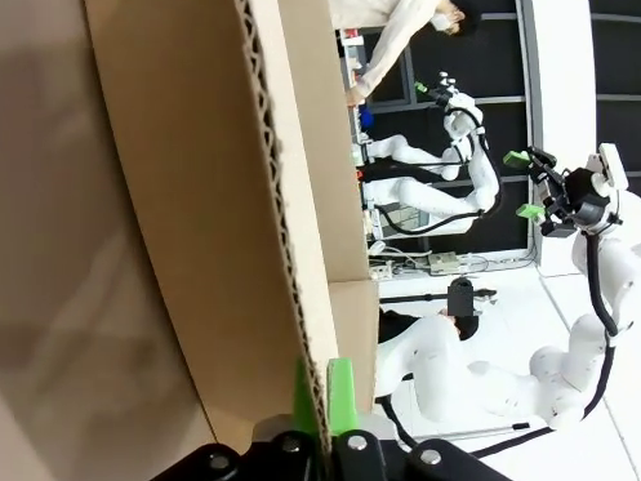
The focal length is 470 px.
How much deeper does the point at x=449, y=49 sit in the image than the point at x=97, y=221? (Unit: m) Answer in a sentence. Behind the point at x=97, y=221, at a greater camera distance, sits the point at x=449, y=49, by 3.8 m.
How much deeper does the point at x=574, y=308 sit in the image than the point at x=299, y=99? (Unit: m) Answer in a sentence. Behind the point at x=299, y=99, at a greater camera distance, sits the point at x=574, y=308, by 3.7 m.
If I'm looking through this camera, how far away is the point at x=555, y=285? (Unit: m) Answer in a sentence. Relative to the camera, the point at x=555, y=285 sits at a depth of 4.6 m.
